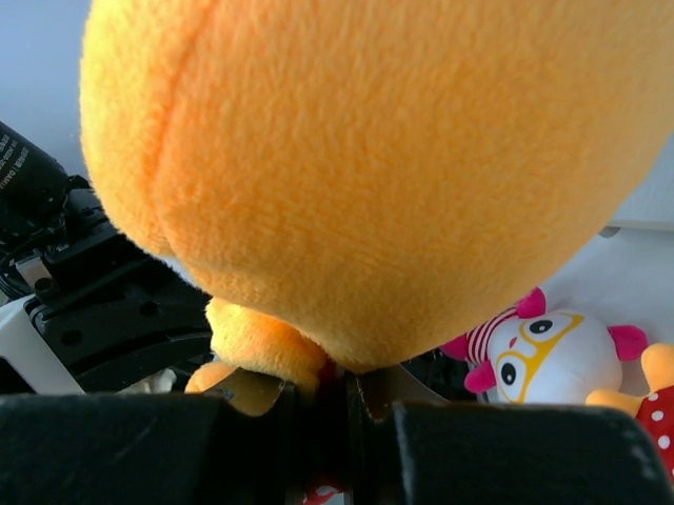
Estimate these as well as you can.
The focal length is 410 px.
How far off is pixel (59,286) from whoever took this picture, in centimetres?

18.3 cm, roughly.

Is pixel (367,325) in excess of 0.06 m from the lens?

yes

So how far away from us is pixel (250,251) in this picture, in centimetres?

Roughly 7.1 cm.

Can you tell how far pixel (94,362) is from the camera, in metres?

About 0.184 m.

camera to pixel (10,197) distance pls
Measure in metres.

0.206 m, roughly.

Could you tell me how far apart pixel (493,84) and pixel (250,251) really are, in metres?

~0.046 m

